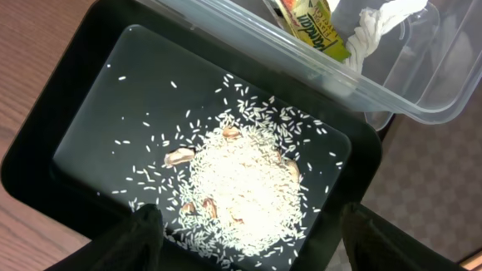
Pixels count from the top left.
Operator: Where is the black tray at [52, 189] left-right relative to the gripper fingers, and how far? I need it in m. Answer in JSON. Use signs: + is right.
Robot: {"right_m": -0.182}
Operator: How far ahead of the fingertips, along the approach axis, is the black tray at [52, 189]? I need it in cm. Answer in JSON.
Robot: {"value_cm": 12.3}
